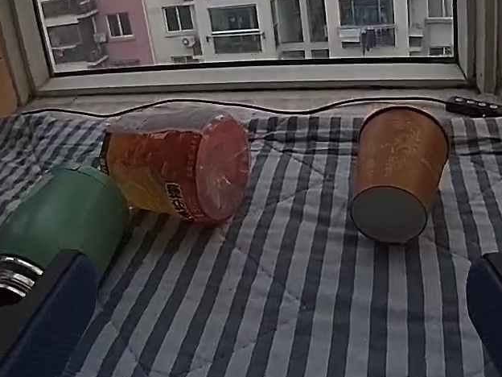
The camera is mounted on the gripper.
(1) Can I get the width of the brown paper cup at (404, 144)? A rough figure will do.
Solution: ~6 cm
